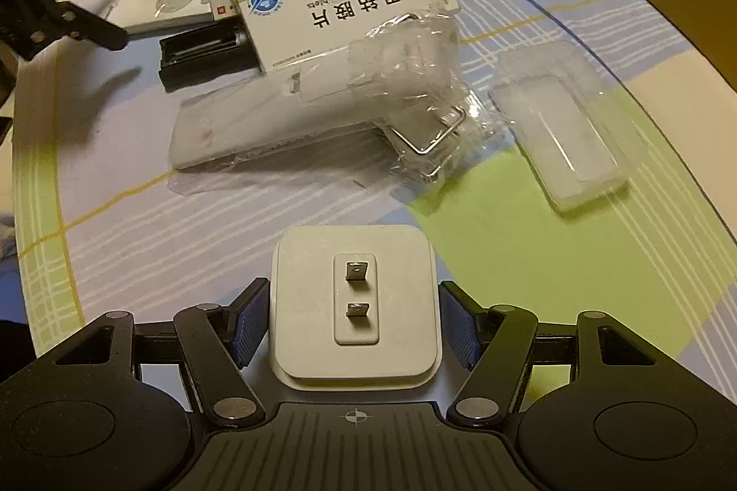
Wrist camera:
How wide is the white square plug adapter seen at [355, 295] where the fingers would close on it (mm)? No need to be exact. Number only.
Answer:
51
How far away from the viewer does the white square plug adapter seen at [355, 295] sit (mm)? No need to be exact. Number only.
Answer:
123
